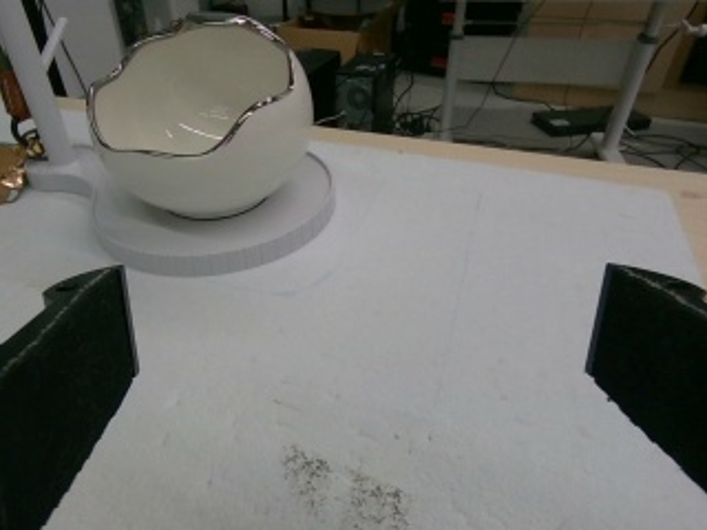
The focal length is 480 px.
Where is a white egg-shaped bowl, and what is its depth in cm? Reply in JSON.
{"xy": [199, 107], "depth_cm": 32.0}
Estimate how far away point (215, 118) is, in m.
0.321
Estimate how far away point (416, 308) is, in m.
0.247
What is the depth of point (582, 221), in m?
0.302
